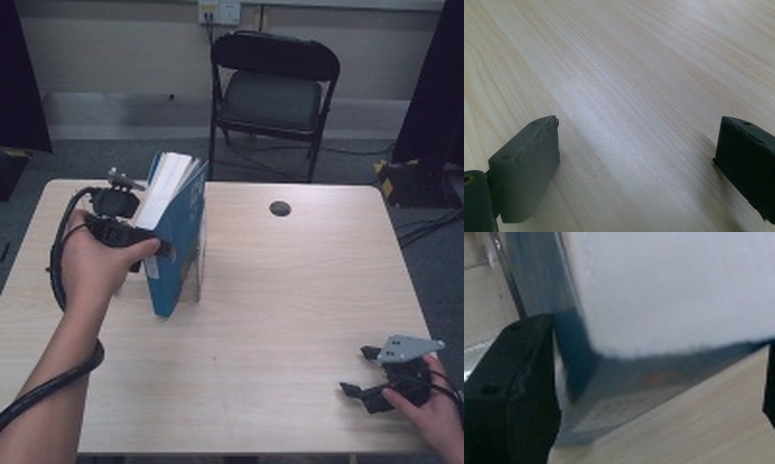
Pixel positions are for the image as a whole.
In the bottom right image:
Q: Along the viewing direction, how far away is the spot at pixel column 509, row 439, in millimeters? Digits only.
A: 72
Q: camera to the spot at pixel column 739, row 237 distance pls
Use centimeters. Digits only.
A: 10.7
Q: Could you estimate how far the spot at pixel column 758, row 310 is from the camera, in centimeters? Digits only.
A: 9.7
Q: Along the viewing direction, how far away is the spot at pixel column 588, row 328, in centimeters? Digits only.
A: 9.8
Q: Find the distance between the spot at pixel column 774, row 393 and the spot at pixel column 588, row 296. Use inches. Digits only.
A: 1.8
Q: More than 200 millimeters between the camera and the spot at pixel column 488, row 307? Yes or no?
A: yes
